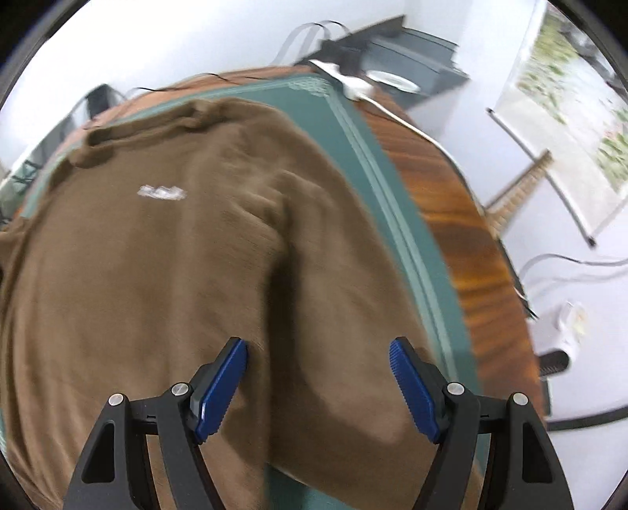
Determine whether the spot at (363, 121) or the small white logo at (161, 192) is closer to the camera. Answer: small white logo at (161, 192)
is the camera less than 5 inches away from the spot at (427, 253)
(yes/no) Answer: No.
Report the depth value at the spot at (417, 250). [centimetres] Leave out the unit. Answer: 20.1
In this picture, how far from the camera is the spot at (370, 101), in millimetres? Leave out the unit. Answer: 340
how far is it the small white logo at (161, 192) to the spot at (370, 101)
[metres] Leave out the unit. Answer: 0.368
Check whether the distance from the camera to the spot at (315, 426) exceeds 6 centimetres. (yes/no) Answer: Yes.
